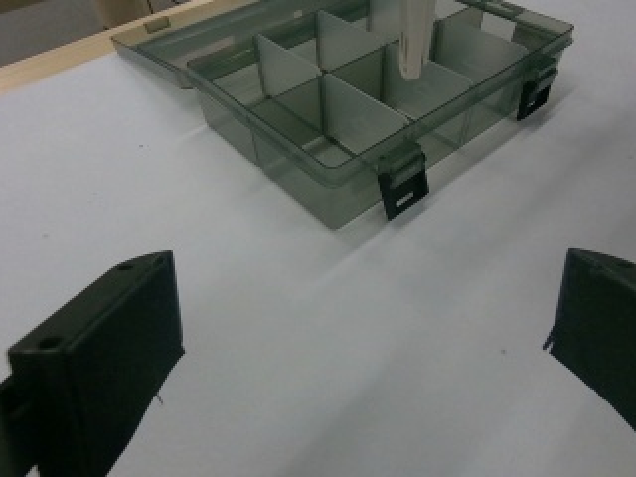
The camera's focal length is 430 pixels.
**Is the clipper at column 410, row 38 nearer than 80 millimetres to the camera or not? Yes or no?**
No

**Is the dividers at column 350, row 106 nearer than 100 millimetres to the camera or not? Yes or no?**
No

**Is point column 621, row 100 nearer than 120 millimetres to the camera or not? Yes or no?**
No

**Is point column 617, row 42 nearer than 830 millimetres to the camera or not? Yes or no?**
Yes

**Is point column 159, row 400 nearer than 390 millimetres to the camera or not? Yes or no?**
Yes

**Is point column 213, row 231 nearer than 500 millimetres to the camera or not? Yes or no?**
Yes

